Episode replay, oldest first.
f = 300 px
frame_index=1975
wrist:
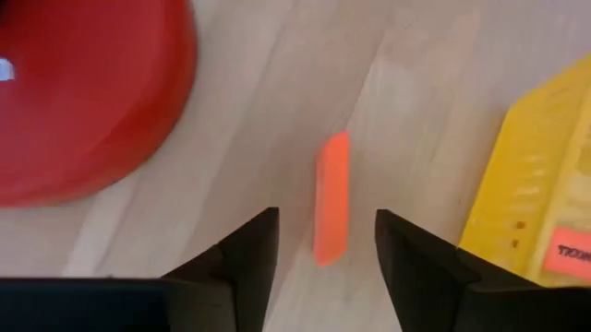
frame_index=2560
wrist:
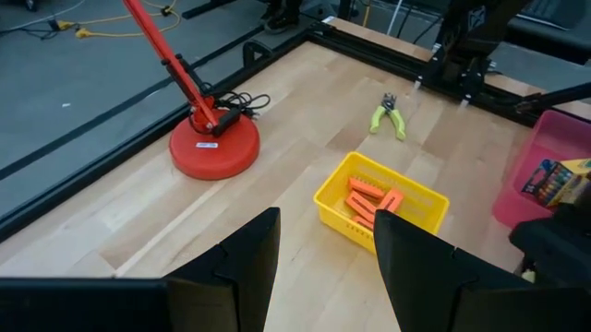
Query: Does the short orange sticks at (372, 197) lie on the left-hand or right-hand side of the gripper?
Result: Confirmed: right.
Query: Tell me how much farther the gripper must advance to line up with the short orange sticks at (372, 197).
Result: 318mm more.
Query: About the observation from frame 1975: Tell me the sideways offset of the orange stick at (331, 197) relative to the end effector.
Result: Should be 5mm to the right.
